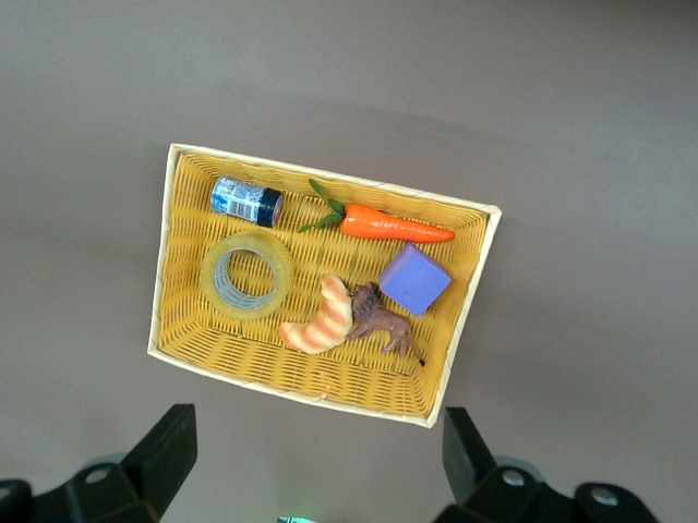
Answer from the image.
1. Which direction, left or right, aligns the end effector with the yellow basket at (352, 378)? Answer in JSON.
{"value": "right"}
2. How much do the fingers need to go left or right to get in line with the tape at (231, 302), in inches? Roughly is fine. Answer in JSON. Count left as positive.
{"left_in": 6}
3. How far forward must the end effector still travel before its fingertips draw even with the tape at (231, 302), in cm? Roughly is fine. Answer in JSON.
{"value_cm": 38}
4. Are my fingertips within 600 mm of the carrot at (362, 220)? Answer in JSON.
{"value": true}
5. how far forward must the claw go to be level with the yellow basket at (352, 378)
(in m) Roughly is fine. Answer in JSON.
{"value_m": 0.40}
